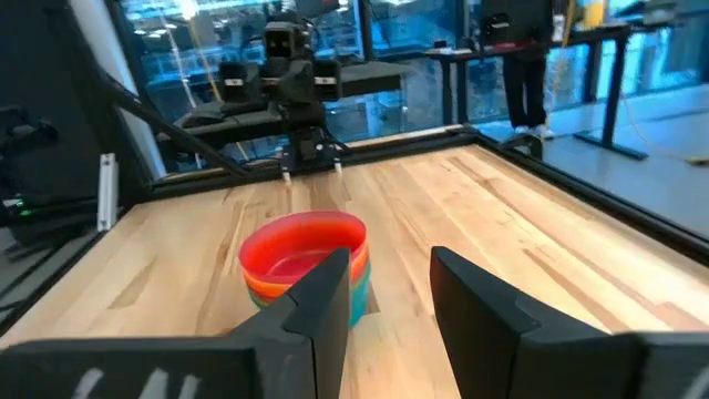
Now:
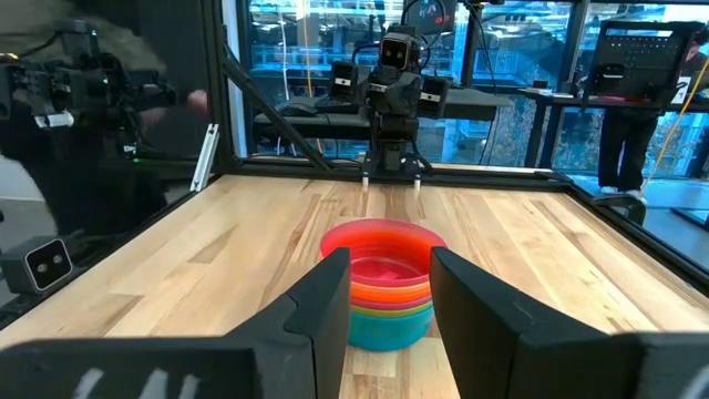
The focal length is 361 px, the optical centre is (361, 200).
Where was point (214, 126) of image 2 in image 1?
[108, 157]
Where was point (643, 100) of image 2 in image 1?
[530, 42]
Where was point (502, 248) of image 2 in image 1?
[425, 211]
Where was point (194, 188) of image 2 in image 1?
[103, 228]
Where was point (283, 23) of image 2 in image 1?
[170, 27]
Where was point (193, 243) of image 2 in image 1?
[111, 287]
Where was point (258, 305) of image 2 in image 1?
[194, 332]
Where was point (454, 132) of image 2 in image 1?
[374, 105]
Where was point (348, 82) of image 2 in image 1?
[240, 81]
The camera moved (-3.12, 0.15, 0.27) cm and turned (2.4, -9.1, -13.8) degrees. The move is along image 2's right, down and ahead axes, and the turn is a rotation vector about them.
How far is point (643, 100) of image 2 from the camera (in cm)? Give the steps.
Same point in image 1: (530, 42)
Lens distortion: small
With the camera's turn undone = (530, 42) rotated by (-2.4, 9.1, 13.8) degrees = (638, 100)
Parallax in x = 638 − 643 = -5 px, too small to triangulate
Estimated depth ≈ 213.3 cm
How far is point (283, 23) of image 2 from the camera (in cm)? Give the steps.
Same point in image 1: (170, 27)
Lens distortion: small
With the camera's turn undone = (170, 27) rotated by (-2.4, 9.1, 13.8) degrees = (281, 24)
Parallax in x = 281 − 283 = -2 px, too small to triangulate
Estimated depth ≈ 333.8 cm
